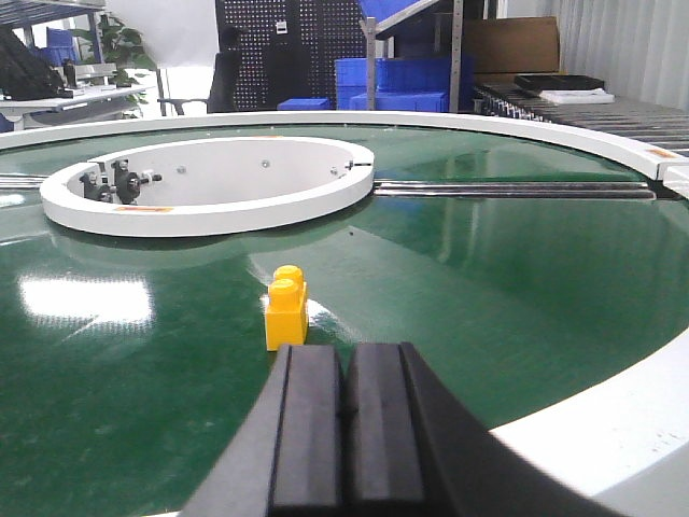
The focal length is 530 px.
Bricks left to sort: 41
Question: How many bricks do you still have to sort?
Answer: 41 bricks

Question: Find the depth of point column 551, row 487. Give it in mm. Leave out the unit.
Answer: 77

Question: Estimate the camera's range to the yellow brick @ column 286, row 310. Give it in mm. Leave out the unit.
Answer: 450

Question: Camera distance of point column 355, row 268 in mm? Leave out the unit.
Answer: 623

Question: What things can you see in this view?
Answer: I can see a yellow brick on a dark green surface, white curved borders, a white ring, blue containers, a brown box and dark gripper fingers.

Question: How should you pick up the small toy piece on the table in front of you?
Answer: Centre your jaws around its sides and close gently so it doesn't tip or slide.

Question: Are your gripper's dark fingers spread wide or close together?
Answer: Close together

